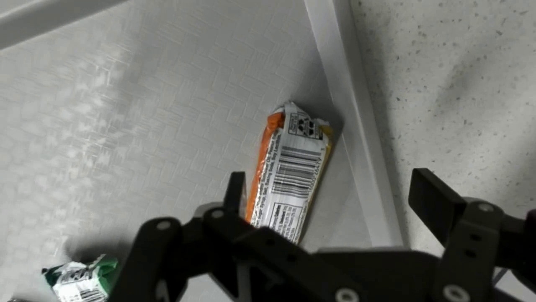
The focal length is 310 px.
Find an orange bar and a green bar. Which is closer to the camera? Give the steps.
Orange bar: pixel (293, 168), depth ≈ 18.8 cm
Green bar: pixel (83, 281), depth ≈ 20.9 cm
Depths: 18.8 < 20.9
Answer: orange bar
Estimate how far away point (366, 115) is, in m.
0.191
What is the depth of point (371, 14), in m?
0.187
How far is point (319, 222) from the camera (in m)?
0.236
